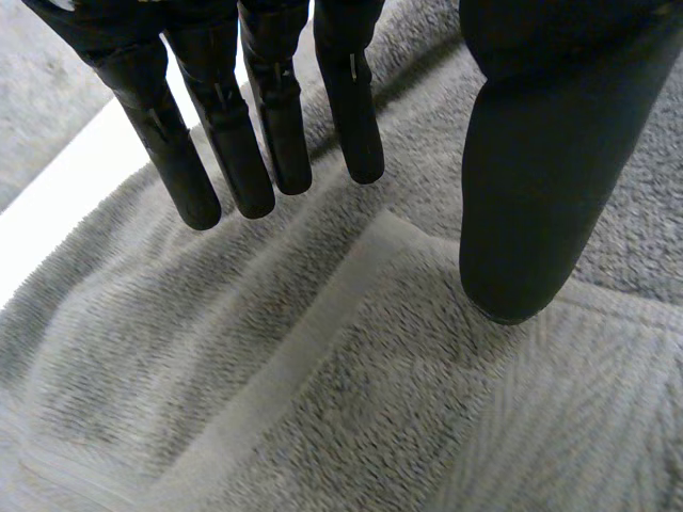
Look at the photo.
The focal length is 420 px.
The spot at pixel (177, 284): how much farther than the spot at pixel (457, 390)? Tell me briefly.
Around 73 millimeters, I think.
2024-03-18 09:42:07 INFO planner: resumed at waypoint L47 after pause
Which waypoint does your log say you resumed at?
The log says you resumed at waypoint L47.
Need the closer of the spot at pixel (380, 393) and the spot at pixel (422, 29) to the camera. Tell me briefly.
the spot at pixel (380, 393)
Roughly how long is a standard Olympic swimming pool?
50 metres
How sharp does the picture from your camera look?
It looks somewhat grainy and soft, with the fabric's texture still visible.
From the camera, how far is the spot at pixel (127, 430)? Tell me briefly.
About 156 millimeters from the camera.
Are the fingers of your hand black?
Yes, the fingers are black.
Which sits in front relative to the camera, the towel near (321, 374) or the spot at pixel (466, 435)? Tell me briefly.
The spot at pixel (466, 435) is in front.
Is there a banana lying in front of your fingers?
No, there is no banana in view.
